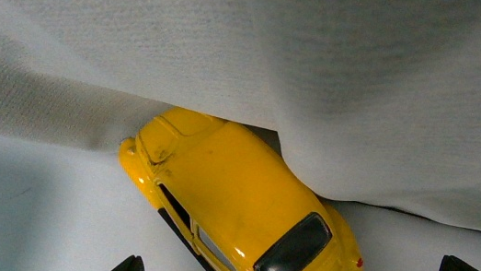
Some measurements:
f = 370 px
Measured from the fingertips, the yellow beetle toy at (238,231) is 15 mm away.
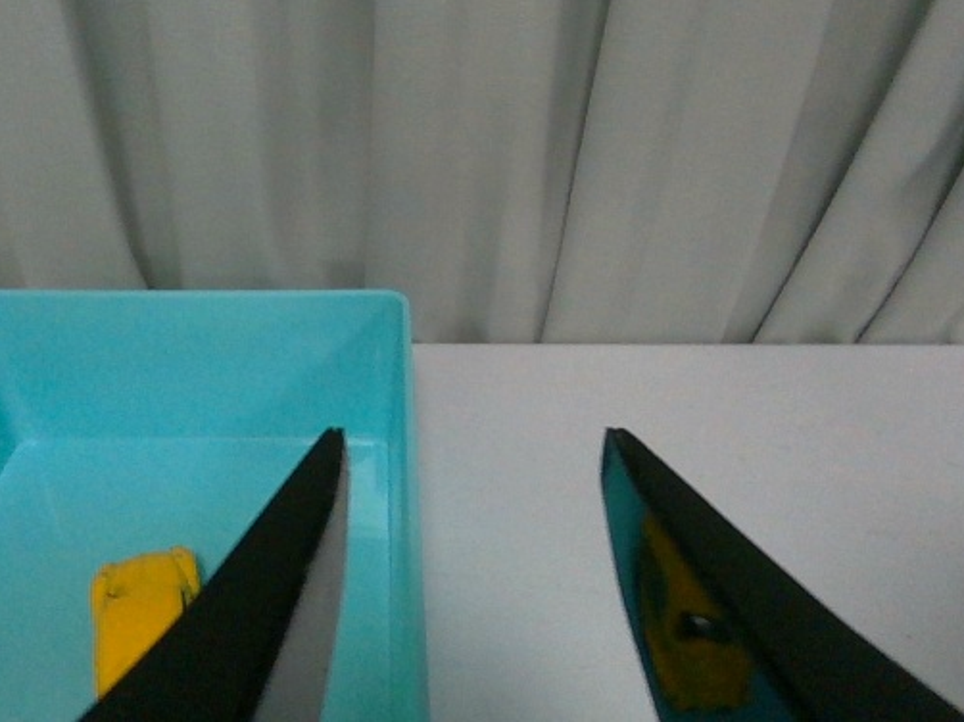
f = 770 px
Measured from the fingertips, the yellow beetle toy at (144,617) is 270 mm away.
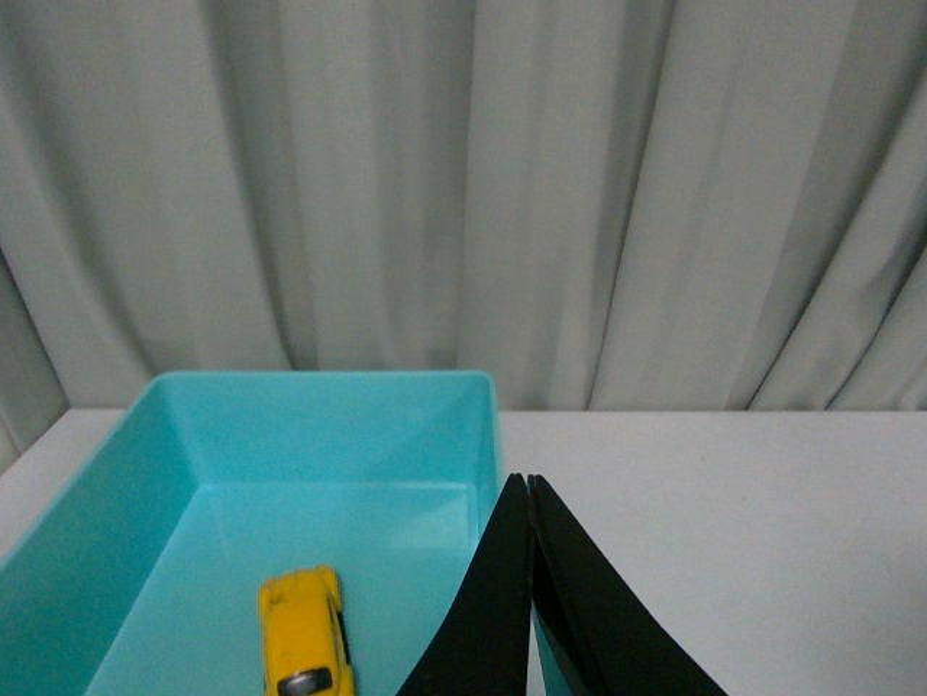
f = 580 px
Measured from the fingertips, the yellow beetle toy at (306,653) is 253 mm away.
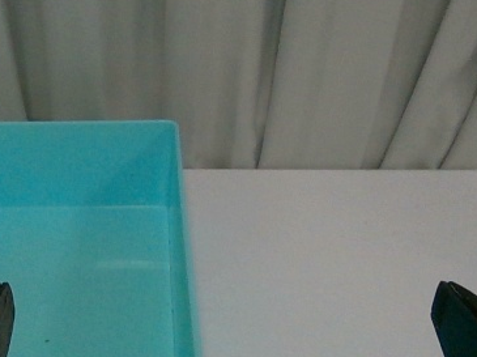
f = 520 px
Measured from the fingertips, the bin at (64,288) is 379 mm away.
